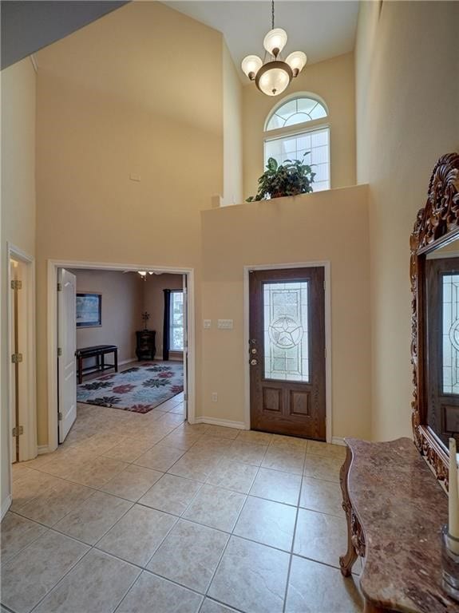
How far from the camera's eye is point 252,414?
3.55 m

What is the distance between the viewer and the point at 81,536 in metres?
1.92

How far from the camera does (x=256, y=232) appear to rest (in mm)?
3494

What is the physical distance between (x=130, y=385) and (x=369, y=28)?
661cm

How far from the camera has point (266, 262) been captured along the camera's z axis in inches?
135

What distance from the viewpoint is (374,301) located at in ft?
9.18

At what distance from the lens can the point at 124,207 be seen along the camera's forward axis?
3.42 m

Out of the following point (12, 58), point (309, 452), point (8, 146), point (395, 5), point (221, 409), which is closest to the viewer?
point (12, 58)

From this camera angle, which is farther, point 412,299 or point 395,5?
point 395,5

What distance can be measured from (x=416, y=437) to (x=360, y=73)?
459 cm

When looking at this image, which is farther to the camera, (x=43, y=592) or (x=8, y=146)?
(x=8, y=146)

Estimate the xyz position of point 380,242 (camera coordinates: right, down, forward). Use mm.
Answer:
(1420, -605, 2518)

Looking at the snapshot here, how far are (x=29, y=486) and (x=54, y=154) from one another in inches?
137

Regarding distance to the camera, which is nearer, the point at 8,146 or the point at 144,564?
the point at 144,564

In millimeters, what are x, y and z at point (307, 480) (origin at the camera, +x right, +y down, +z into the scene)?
(737, 1644, 2521)

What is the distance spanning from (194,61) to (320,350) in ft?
14.9

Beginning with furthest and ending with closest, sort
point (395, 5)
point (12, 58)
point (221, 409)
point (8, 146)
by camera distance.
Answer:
point (221, 409)
point (8, 146)
point (395, 5)
point (12, 58)

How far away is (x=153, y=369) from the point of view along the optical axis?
7.10m

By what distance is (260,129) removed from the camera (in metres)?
5.13

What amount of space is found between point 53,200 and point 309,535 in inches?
159

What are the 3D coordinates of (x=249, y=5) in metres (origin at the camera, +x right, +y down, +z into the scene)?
(0.29, -4.38, 3.89)

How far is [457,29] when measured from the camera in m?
1.09

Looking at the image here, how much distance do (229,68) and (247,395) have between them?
5.28m
